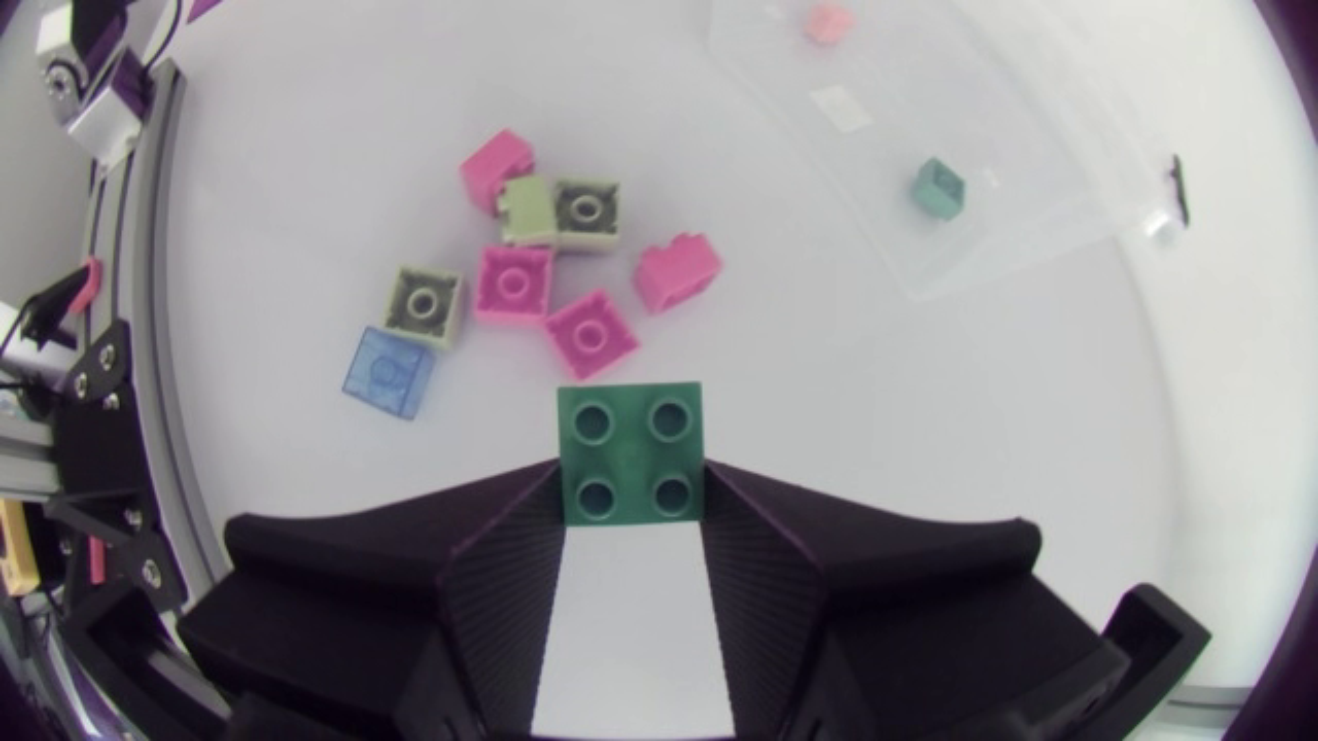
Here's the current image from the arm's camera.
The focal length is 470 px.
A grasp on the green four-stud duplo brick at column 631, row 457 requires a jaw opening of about 0.030 m.
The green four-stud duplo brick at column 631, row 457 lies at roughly 0.094 m from the camera.
